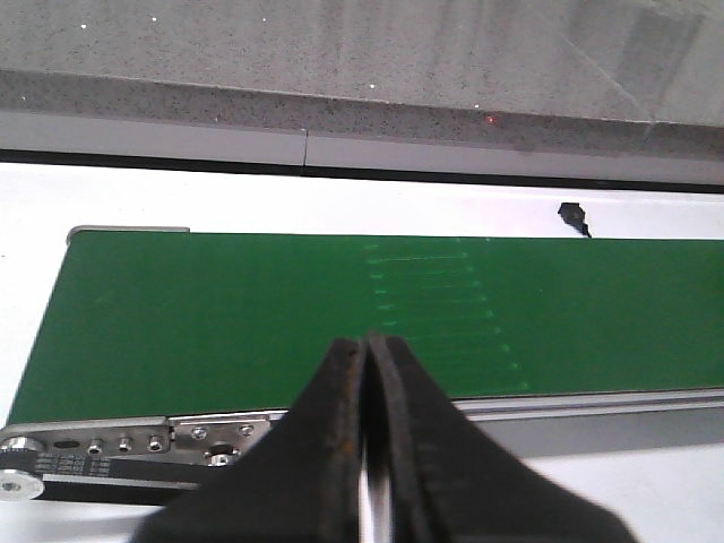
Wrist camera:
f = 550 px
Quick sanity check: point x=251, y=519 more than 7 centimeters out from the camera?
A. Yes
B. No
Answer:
B
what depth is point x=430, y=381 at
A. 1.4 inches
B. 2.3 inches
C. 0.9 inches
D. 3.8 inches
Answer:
D
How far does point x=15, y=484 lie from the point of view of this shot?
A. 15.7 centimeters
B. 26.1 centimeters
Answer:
B
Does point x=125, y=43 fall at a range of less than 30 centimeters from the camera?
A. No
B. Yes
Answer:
A
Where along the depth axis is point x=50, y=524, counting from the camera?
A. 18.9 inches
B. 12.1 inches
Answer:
B
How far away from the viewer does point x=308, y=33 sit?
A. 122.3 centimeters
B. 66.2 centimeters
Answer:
B
